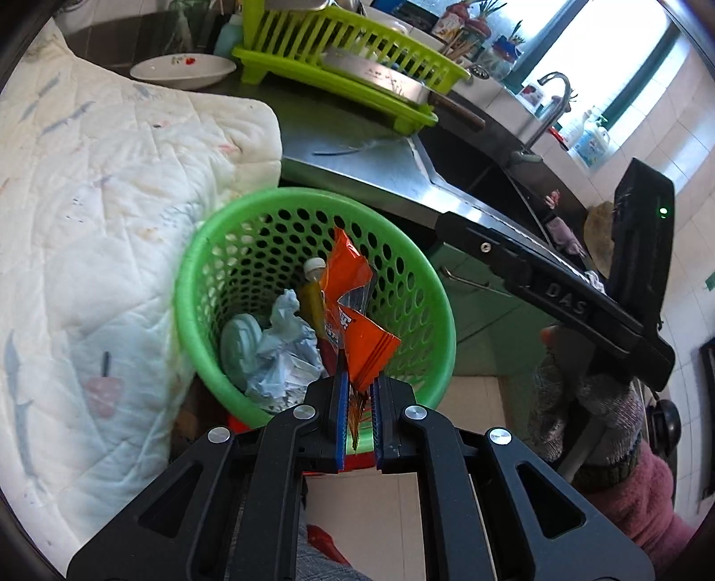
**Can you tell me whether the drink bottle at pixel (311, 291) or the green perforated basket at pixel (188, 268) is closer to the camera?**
The green perforated basket

